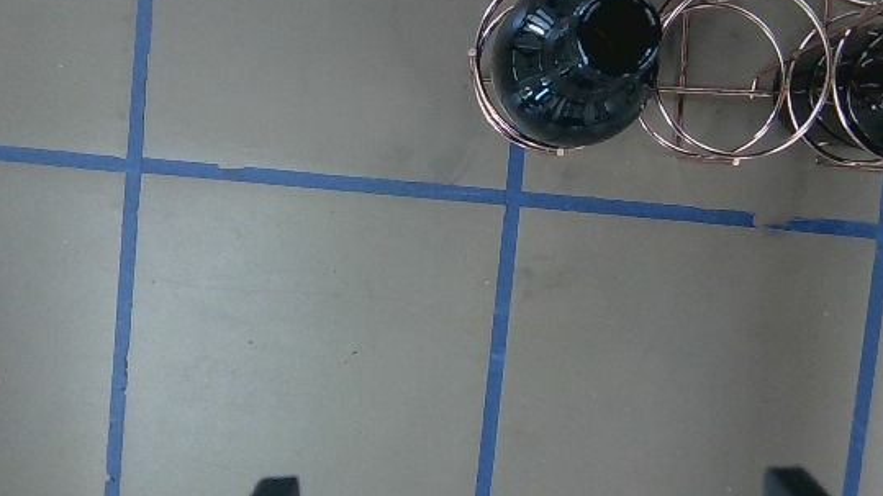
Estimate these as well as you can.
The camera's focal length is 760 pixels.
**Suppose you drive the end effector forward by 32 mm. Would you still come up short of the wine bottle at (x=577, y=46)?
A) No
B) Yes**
B

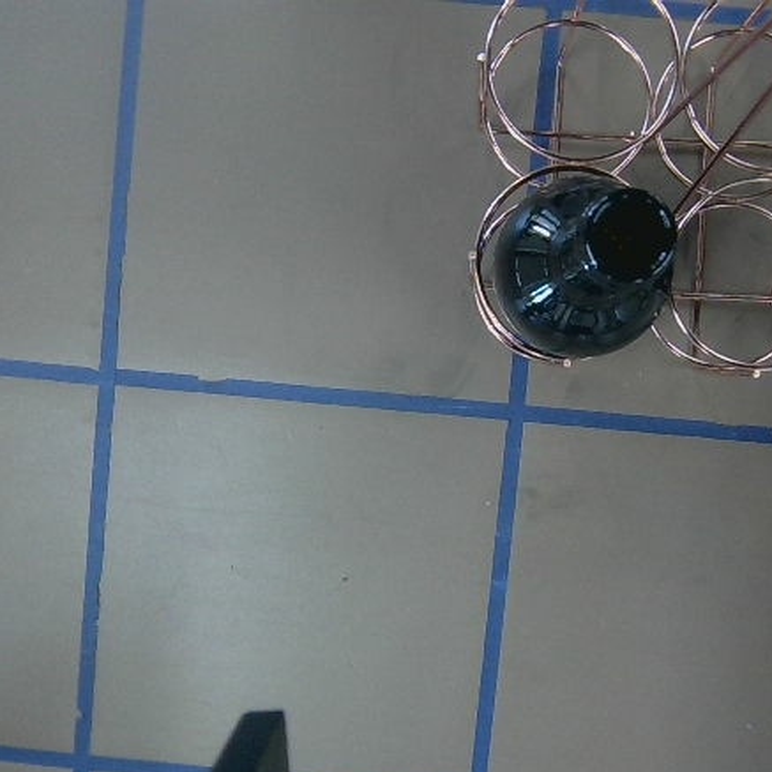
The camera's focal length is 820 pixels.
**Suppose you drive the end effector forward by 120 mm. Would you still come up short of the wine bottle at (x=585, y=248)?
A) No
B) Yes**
A

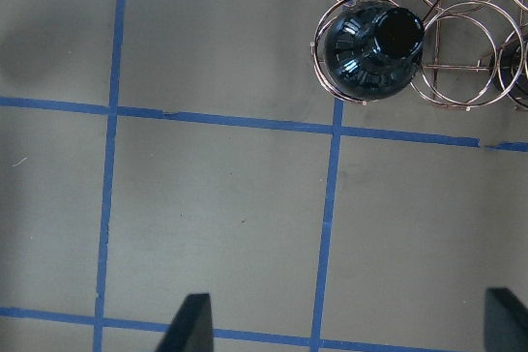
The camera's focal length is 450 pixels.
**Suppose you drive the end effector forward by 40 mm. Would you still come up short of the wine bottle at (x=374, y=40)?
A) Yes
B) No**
A

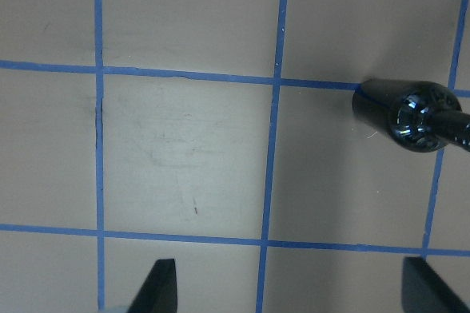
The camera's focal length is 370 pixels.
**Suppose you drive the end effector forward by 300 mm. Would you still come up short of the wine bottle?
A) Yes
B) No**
B

